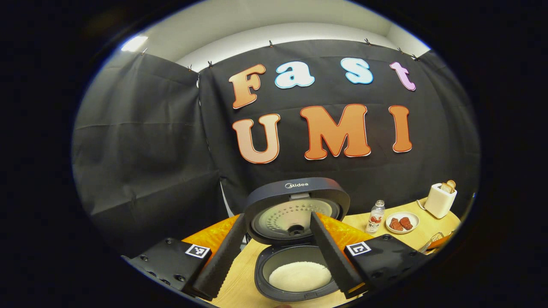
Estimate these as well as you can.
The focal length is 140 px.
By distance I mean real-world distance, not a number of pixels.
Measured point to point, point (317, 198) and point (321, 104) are 62 cm apart.
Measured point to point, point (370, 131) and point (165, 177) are 111 cm apart.
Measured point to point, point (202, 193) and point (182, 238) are 37 cm apart.
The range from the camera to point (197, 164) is 80 cm.
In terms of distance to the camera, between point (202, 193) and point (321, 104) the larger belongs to point (202, 193).
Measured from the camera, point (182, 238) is 51 cm away.
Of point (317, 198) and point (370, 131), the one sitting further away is point (370, 131).
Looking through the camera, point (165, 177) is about 54 cm away.
